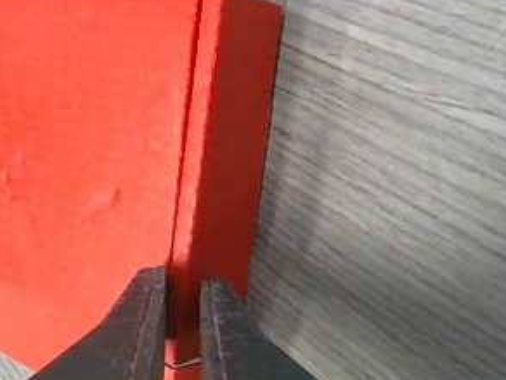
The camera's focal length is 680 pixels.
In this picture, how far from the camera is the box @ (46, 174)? 0.168 m
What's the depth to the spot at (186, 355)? 0.148 m
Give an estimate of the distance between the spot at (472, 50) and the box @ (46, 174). 0.103 m
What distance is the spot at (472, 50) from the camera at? 0.126 m
